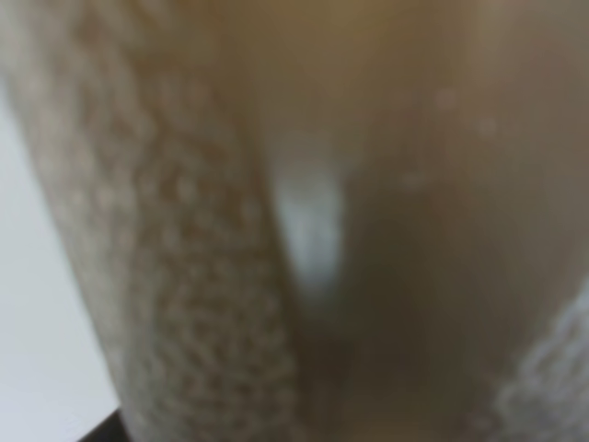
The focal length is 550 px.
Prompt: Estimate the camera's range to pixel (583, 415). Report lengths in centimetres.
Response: 9.2 cm

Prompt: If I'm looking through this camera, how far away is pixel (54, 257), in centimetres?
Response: 19.5 cm

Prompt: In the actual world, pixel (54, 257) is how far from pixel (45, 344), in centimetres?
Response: 3.3 cm

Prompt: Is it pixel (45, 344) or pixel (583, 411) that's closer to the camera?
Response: pixel (583, 411)

